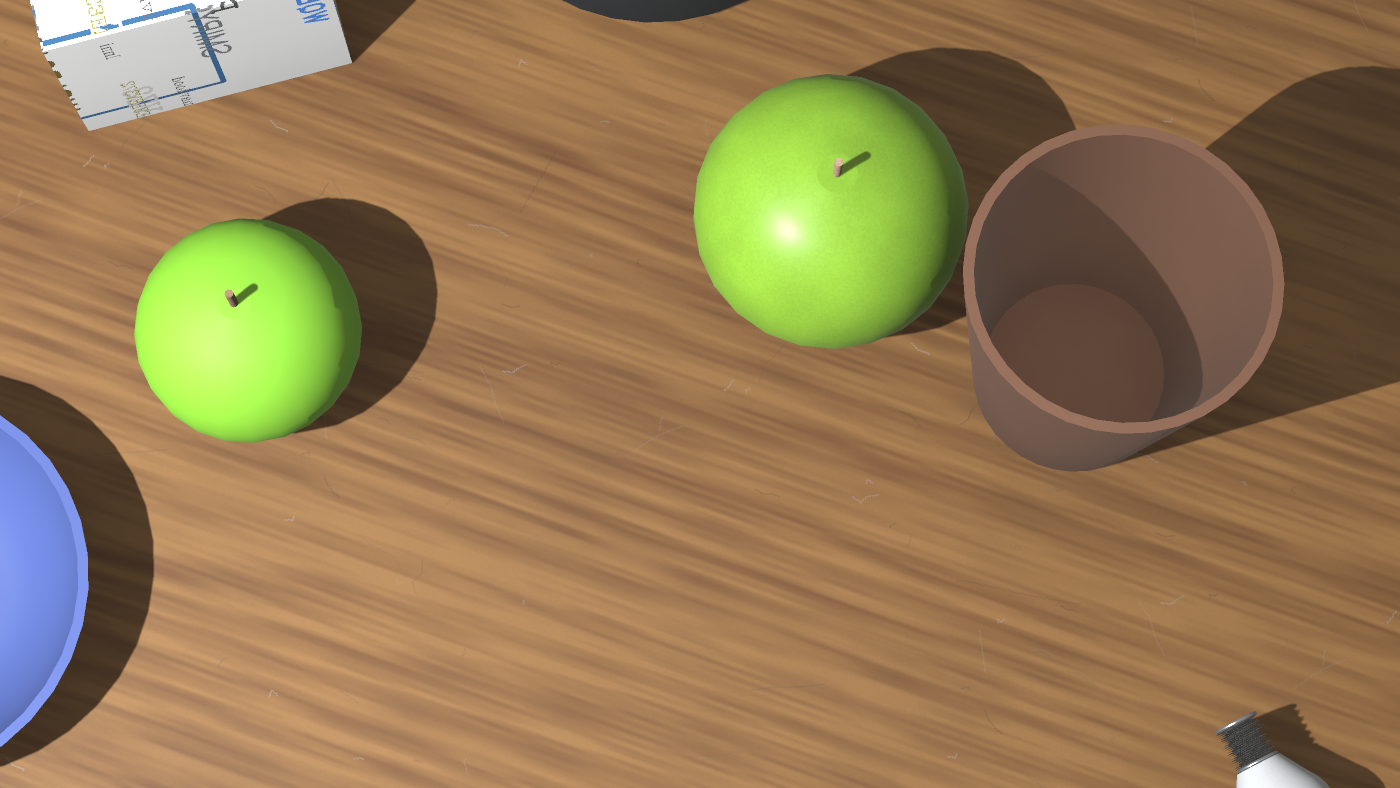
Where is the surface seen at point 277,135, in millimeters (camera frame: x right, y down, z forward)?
(-132, -81, 937)

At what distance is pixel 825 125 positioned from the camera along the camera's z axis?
86.2 cm

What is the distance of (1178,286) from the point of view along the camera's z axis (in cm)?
88.7

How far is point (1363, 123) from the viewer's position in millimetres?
941

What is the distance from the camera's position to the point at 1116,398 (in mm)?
915

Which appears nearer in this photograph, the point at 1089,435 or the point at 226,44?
the point at 1089,435

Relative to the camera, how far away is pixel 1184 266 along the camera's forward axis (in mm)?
876

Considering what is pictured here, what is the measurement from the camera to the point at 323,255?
881 mm

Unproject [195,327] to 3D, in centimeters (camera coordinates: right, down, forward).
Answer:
(-14.5, -1.9, 86.0)

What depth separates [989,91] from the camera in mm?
942

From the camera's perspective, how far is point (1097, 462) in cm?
88.7

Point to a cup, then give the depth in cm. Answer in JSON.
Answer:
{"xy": [1115, 293], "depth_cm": 92.1}

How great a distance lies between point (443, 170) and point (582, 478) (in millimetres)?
108

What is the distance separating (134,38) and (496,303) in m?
0.136

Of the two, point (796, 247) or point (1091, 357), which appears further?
point (1091, 357)

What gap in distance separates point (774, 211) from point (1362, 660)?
0.739 ft

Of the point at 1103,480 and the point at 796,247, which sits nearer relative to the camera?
the point at 796,247

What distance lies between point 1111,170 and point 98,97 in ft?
1.008
